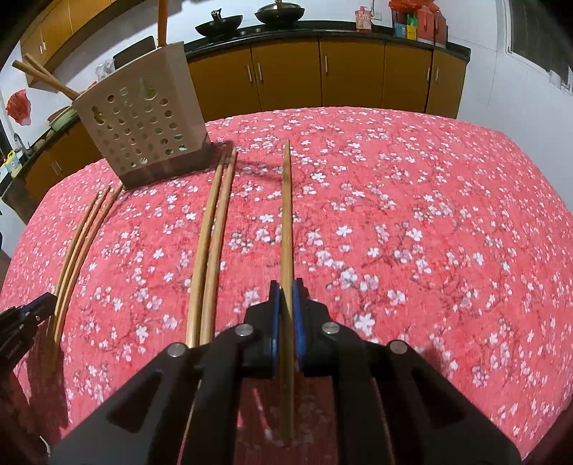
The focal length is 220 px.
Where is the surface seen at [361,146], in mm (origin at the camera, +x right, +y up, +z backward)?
(86, 98, -226)

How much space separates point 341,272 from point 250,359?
8.7cm

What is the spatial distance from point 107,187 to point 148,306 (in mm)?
230

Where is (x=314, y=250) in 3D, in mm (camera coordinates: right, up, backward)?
(19, -12, -148)

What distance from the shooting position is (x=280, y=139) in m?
0.25

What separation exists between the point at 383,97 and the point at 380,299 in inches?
59.49

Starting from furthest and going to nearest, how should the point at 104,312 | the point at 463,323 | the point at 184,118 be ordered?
the point at 184,118 > the point at 104,312 > the point at 463,323

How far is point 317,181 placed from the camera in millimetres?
193

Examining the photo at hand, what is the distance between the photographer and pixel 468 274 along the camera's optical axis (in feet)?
0.39

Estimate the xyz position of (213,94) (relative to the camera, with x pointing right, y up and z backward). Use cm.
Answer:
(-43.0, 82.5, -106.7)

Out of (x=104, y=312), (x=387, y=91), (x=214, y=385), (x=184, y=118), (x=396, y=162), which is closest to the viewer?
(x=214, y=385)

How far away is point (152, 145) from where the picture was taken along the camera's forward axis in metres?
0.19

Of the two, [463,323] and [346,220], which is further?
[346,220]

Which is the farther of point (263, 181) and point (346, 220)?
point (263, 181)

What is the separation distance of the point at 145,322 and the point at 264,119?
0.29 metres

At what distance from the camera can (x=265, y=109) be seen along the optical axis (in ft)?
3.93

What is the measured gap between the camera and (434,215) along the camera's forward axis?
0.510 ft

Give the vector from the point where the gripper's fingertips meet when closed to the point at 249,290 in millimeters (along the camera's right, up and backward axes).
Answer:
(-24, 1, -5)

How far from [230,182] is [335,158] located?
108 millimetres

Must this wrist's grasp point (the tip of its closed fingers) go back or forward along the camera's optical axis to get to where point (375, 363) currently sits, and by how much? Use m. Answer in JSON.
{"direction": "back", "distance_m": 0.067}

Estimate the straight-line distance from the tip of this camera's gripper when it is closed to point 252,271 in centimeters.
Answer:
2.9

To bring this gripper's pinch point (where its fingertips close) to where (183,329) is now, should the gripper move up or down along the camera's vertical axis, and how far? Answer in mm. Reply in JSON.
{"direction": "down", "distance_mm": 25}

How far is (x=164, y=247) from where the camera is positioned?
0.534 feet

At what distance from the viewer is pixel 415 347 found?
99 millimetres

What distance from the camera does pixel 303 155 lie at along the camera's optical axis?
22.2 cm

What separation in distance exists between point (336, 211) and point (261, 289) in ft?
0.27

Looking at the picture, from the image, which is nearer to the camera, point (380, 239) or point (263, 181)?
point (380, 239)
